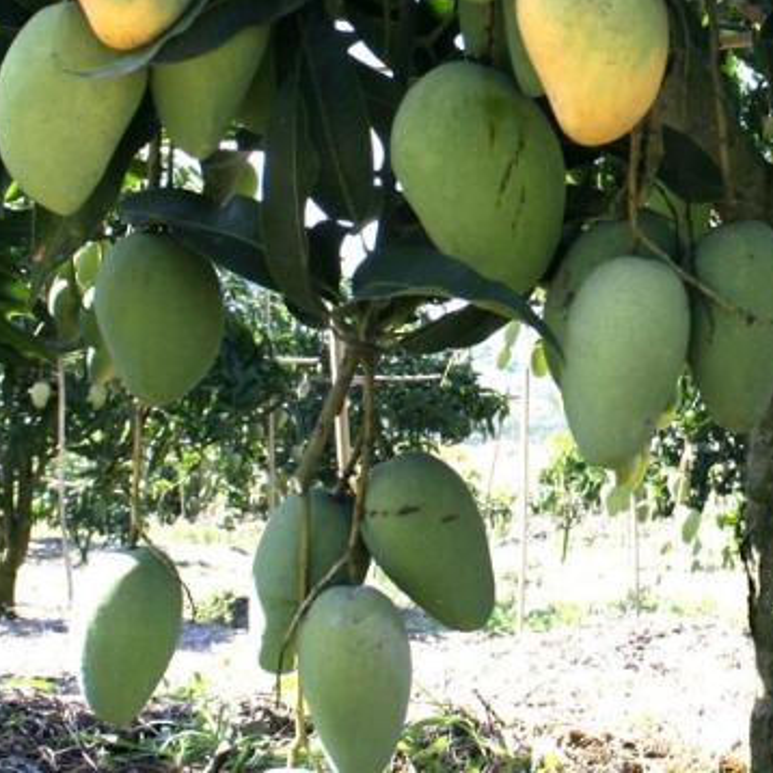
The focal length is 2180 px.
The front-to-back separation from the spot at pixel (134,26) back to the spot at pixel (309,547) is 7.6 inches.
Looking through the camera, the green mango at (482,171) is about 45.1 inches away.
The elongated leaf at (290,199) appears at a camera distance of 47.9 inches.
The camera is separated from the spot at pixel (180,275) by 50.6 inches.
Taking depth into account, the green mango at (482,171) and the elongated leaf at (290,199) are 4.9 inches apart.
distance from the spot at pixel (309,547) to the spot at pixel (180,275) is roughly 7.0 inches
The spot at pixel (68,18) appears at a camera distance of 44.0 inches.
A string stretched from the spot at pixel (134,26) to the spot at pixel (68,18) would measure 1.8 inches.
